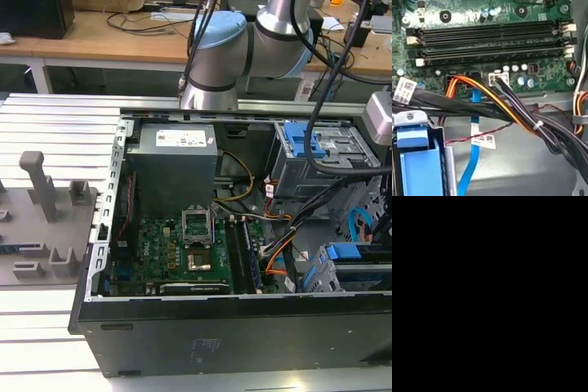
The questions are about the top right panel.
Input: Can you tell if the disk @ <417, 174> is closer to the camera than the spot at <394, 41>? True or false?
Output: True.
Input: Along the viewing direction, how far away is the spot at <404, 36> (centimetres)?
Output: 30.3 cm.
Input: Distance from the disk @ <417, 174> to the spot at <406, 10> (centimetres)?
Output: 19.3 cm.
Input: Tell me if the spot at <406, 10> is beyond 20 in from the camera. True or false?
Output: False.
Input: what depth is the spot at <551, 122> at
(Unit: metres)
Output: 0.277 m.
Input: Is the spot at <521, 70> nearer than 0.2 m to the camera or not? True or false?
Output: False.
